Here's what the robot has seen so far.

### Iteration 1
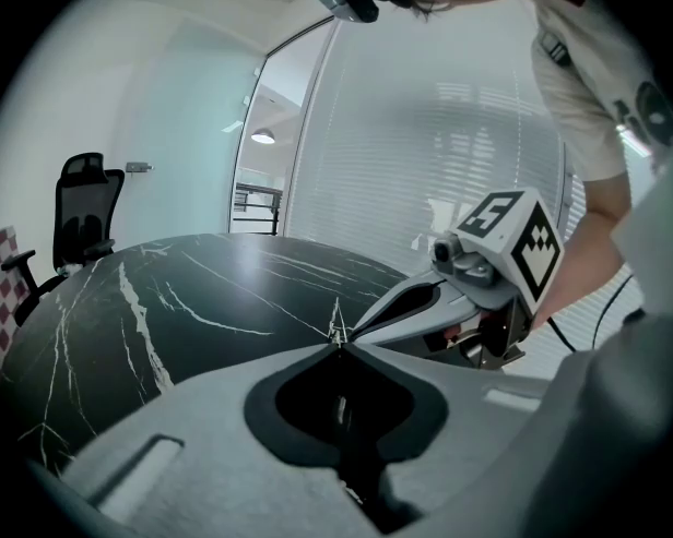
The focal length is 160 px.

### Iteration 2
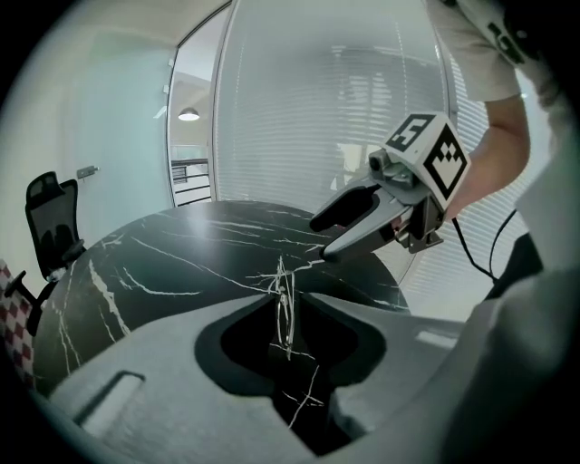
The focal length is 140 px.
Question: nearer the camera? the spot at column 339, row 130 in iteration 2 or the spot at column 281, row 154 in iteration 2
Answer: the spot at column 339, row 130 in iteration 2

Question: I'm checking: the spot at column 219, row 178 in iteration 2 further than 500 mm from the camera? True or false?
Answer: true

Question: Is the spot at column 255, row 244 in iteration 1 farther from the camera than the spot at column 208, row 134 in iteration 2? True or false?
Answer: false

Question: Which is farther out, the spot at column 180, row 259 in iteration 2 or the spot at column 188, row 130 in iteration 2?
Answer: the spot at column 188, row 130 in iteration 2

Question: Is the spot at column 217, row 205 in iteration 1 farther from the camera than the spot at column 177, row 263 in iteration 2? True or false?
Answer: true

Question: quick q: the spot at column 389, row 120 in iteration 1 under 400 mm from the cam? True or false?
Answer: false

